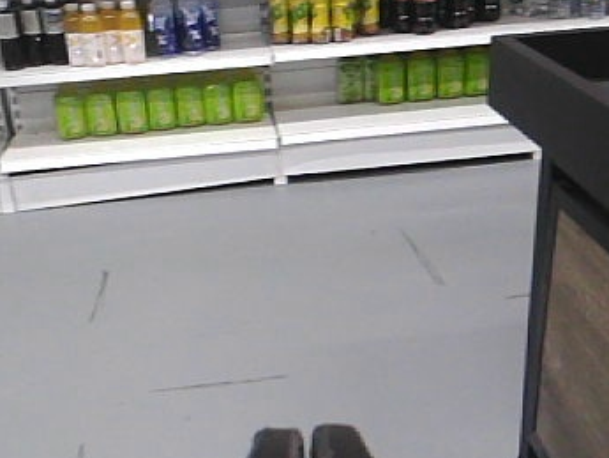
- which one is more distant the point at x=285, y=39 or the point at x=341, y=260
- That's the point at x=285, y=39.
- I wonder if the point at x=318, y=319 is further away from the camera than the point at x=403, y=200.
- no
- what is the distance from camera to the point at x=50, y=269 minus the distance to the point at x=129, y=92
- My estimate is -1.7 feet.
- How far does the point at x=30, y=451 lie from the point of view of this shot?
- It's 5.4 feet away.
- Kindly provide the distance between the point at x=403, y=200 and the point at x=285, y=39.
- Just about 2.3 feet.
